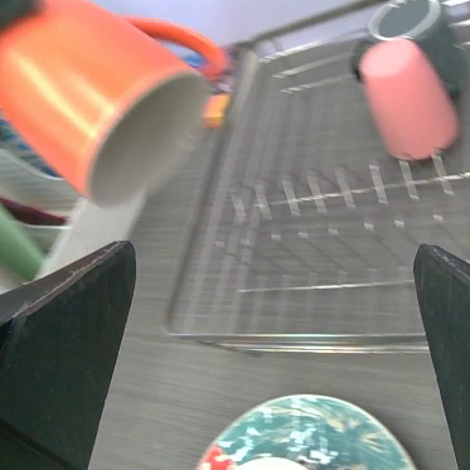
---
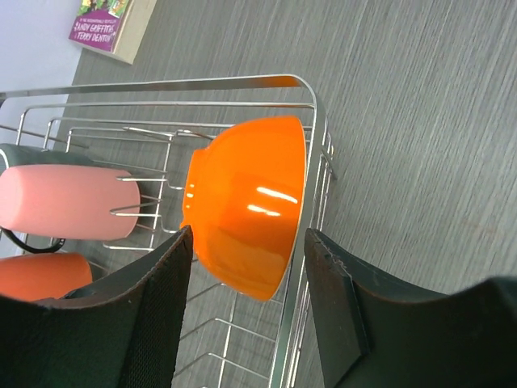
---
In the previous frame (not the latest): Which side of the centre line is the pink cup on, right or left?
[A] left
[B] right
B
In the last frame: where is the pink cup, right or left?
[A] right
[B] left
B
